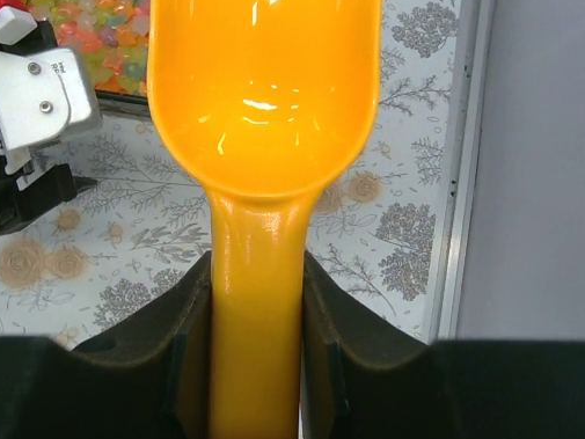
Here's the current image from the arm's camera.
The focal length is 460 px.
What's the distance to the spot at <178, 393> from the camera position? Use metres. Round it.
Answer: 0.07
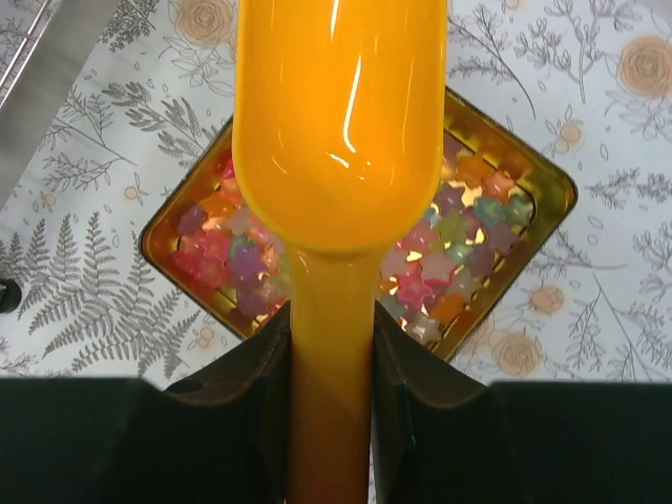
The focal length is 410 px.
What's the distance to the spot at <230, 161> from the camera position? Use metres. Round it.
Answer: 0.25
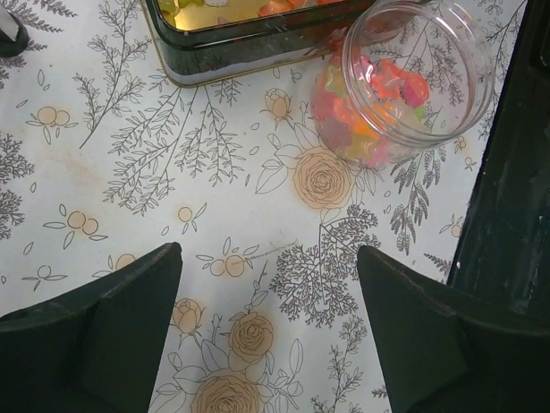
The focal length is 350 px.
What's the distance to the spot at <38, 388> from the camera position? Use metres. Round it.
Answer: 0.06
